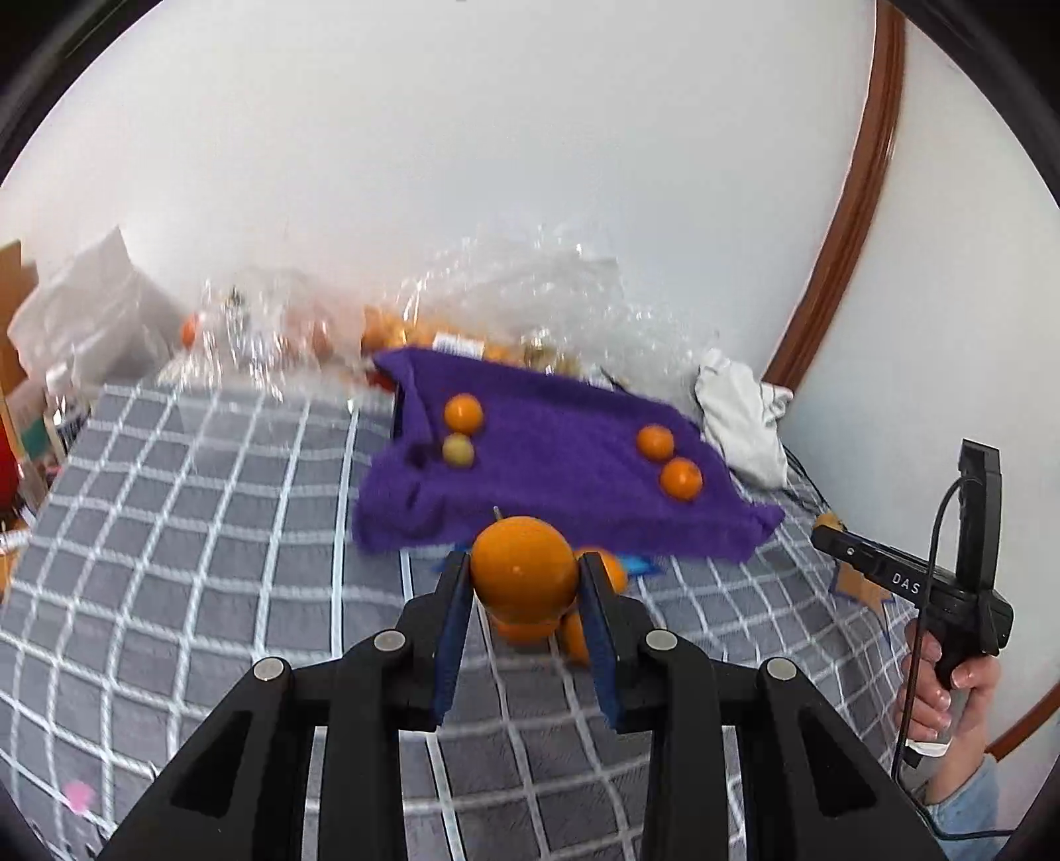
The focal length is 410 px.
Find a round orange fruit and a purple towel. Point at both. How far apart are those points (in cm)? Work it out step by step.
Round orange fruit: at (462, 414), depth ≈ 33.6 cm
Purple towel: at (557, 455), depth ≈ 37.5 cm
Offset in the image plane ≈ 8.9 cm
Depth offset = 37.5 − 33.6 = 3.9 cm
Total distance = √(offset in the image plane² + depth offset²) = √(8.9² + 3.9²) = 9.7 cm
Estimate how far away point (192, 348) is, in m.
0.25
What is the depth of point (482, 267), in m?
0.45
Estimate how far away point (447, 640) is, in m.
0.08
